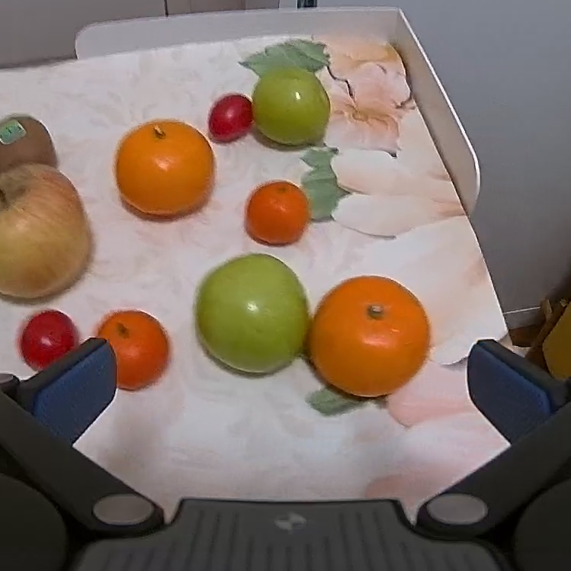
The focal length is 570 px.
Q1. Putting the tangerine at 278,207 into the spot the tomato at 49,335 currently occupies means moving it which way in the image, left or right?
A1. left

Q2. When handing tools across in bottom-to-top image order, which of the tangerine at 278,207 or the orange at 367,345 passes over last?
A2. the tangerine

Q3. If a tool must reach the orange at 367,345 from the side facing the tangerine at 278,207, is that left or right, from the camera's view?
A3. left

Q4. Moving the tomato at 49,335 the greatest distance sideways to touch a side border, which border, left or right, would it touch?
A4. right

